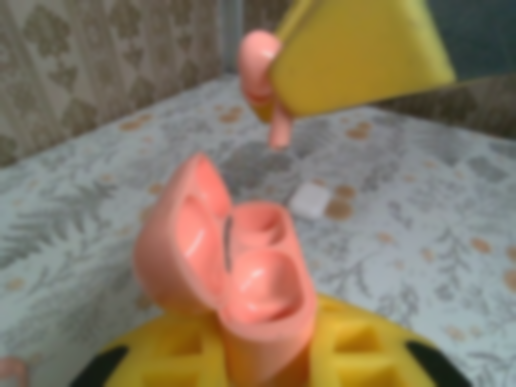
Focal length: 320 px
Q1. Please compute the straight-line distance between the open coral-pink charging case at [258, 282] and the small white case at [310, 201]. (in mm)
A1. 309

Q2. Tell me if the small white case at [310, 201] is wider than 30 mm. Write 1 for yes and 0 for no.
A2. 1

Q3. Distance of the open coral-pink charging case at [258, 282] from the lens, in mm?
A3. 78

